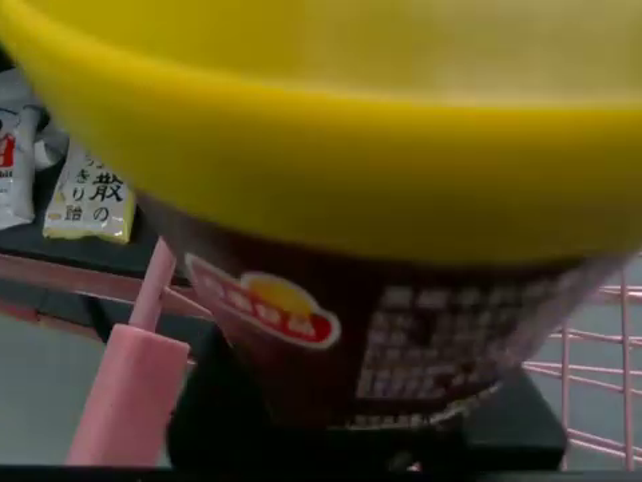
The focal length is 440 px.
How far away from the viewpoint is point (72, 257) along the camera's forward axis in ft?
1.520

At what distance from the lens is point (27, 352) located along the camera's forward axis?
1106 mm

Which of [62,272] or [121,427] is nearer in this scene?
[121,427]

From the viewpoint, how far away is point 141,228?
448 millimetres

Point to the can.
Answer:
(413, 334)

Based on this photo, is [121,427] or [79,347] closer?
[121,427]

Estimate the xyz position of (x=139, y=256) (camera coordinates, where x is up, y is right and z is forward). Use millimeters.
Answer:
(-15, -182, 434)

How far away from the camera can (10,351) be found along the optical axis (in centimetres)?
113.0

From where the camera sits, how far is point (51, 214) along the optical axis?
18.65 inches

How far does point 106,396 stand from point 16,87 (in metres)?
0.589

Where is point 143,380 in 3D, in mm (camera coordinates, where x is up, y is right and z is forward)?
(-43, -55, 134)

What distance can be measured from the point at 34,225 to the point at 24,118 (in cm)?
13.4

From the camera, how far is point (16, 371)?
1.100 meters

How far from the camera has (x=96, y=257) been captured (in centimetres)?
45.1

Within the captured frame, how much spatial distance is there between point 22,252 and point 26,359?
788 millimetres

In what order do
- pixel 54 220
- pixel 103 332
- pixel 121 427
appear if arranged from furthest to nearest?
pixel 103 332, pixel 54 220, pixel 121 427

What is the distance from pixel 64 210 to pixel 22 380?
0.876 metres

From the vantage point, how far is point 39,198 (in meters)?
0.520
